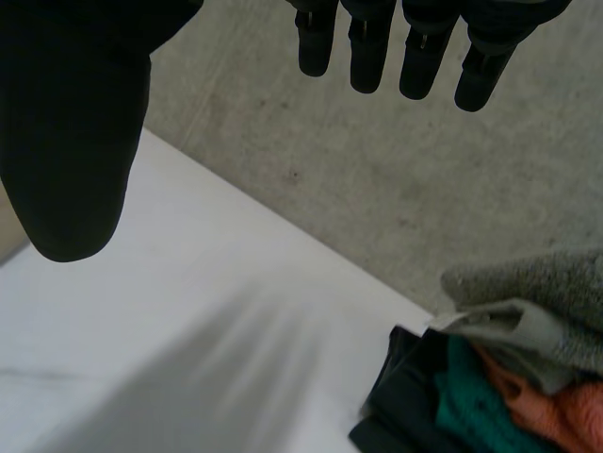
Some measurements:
Relative to the camera, point <573, 408> sits at a depth of 19.9cm.
Measured point to point, point <431, 282> and point <573, 408> are 44.4cm apart.
The range offset of point <431, 282> beyond point <595, 355> is 45.3cm.
The depth at point <257, 137> is 65.3cm.
When point <334, 341> and point <382, 276> are compared by distance to the camera, the closer is point <334, 341>.
Along the camera's viewing axis, point <585, 127> is 54.9cm out.
